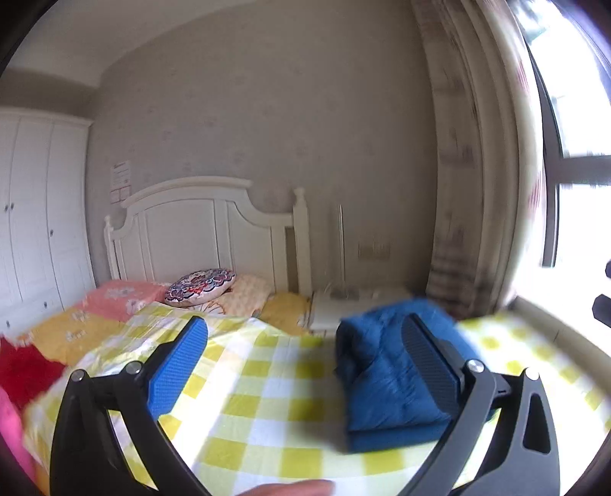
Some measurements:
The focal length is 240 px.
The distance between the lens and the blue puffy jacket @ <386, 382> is 27 centimeters.
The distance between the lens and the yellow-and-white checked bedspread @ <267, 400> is 36 centimeters.
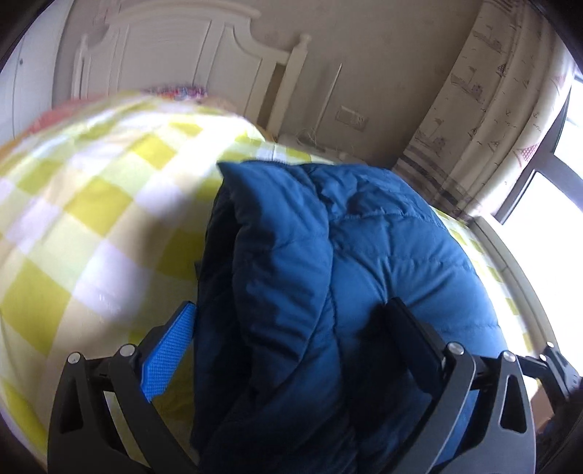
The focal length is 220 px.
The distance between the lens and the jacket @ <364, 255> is 12 centimeters.
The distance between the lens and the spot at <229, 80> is 88 centimeters.
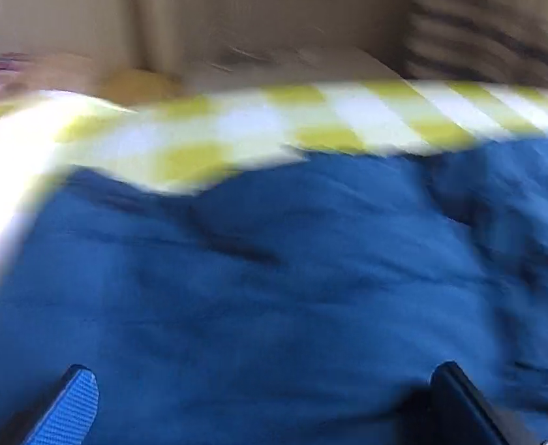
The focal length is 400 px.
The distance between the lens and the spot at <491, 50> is 76 centimeters.
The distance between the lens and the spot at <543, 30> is 59 centimeters.
